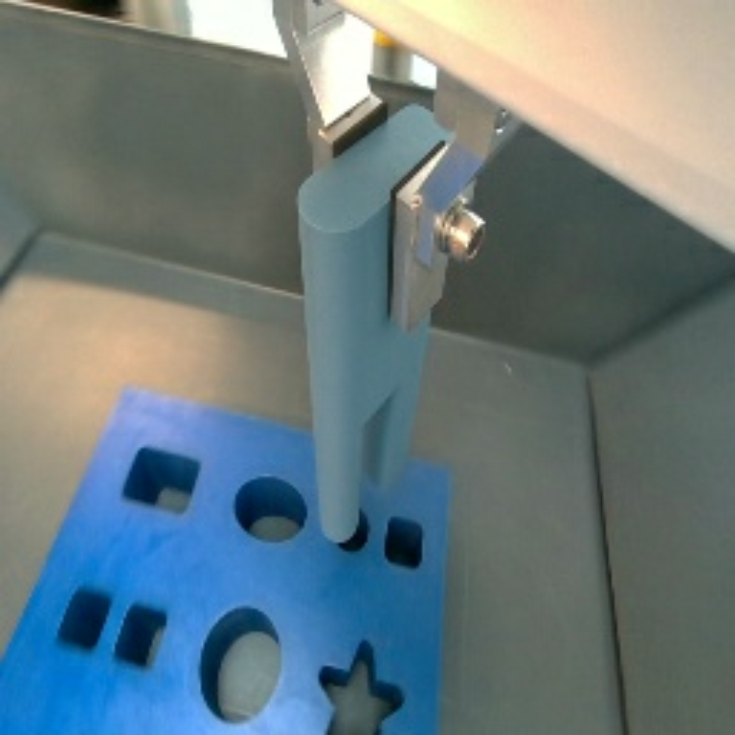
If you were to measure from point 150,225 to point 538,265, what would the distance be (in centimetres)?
34.8

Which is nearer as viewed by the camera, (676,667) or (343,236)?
(343,236)

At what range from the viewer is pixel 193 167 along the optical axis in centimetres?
37.7

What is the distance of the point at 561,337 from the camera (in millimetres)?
400

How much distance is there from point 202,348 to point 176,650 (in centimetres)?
20.0

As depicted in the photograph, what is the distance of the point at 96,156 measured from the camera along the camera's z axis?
0.387 meters

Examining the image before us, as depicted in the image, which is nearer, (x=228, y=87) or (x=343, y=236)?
(x=343, y=236)

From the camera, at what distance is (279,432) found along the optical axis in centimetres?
30.4

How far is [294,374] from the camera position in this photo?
0.385 meters

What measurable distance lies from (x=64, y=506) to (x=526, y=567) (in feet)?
1.106

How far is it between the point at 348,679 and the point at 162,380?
234 millimetres

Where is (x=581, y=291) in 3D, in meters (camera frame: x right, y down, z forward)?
(0.187, -0.048, 0.375)

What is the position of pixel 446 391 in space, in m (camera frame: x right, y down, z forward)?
(0.075, 0.016, 0.389)

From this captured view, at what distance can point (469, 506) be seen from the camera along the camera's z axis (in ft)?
1.126

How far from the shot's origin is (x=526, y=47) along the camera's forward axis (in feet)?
0.224

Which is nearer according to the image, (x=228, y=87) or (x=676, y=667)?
(x=676, y=667)

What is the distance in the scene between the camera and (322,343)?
14.1 centimetres

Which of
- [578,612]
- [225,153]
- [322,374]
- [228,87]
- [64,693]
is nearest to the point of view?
[322,374]

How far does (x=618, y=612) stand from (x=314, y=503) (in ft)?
0.713

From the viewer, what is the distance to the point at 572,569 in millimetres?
327

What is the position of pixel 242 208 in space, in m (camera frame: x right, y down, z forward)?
(-0.102, -0.104, 0.390)

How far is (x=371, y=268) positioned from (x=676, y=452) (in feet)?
0.995

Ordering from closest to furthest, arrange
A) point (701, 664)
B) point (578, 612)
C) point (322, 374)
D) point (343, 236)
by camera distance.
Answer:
point (343, 236) → point (322, 374) → point (701, 664) → point (578, 612)
